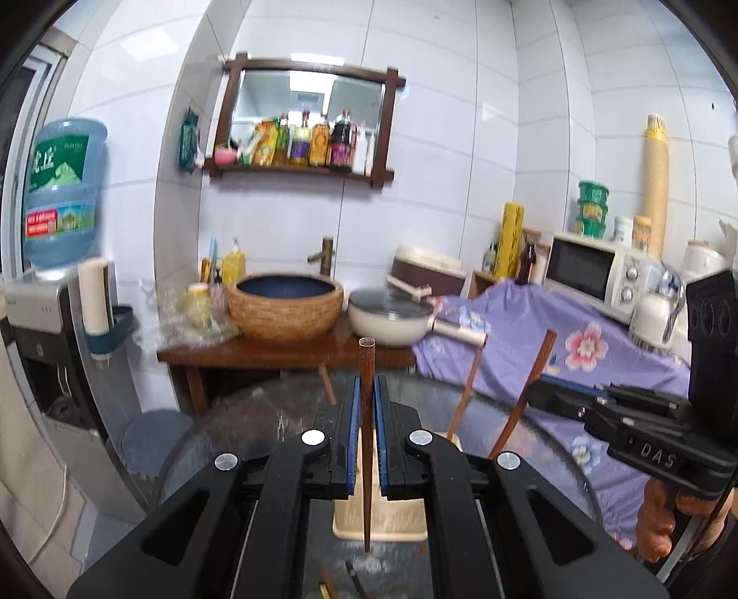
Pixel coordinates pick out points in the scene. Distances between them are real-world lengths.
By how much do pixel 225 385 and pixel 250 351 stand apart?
0.880ft

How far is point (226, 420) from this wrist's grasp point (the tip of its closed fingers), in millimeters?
487

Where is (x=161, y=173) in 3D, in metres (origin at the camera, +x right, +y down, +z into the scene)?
(-0.584, -0.385, 0.571)

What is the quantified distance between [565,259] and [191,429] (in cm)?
128.9

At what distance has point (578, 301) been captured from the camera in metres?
0.840

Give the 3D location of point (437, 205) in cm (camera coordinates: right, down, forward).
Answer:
(31.3, -47.7, 120.9)

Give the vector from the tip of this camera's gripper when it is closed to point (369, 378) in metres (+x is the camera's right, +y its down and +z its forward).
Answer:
(0.001, -0.005, -0.010)

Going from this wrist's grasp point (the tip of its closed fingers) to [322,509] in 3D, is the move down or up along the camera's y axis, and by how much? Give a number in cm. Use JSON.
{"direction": "down", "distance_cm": 25.7}

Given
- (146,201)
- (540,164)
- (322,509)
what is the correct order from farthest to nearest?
1. (540,164)
2. (146,201)
3. (322,509)

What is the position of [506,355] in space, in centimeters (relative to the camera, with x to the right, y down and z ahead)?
(44.6, 14.6, 83.1)

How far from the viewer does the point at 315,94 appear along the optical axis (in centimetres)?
91.1

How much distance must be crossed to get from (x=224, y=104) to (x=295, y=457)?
1.263 m

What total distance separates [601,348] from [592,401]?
31.86 inches

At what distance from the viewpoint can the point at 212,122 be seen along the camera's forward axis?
83.0 cm

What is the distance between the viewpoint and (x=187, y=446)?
38.8cm

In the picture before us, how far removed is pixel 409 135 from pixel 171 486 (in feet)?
4.547

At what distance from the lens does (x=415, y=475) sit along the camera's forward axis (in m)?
0.067

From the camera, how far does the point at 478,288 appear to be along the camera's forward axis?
1.354 metres

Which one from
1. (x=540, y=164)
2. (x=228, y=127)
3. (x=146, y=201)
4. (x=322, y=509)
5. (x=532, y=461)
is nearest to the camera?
(x=322, y=509)

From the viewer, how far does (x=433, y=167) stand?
44.94 inches

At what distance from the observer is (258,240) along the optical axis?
106.7 cm

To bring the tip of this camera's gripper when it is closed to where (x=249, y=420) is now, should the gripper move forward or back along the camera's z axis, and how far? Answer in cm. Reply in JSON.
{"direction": "forward", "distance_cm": 36.6}

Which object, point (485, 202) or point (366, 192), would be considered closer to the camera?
point (366, 192)

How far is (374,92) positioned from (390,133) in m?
0.216

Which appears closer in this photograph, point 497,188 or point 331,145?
point 331,145

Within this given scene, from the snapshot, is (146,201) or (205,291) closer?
(146,201)

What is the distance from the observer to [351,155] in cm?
94.5
